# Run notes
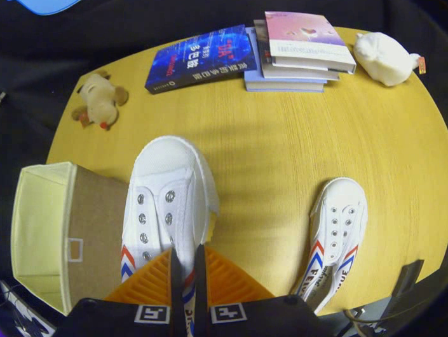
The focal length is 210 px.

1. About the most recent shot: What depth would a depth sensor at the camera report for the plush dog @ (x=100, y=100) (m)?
0.449
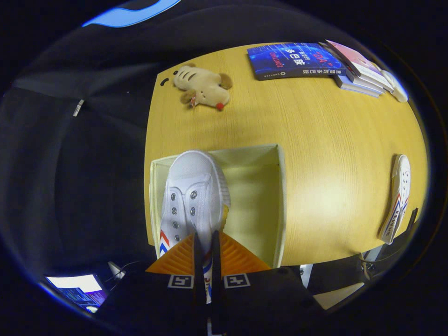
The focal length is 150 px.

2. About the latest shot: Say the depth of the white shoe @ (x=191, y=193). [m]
0.154
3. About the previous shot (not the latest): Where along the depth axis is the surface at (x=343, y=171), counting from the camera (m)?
0.312
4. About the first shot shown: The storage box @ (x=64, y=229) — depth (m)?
0.199
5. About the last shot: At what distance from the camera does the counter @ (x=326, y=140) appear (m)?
0.289
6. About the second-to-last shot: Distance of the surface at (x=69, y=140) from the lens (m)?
0.514
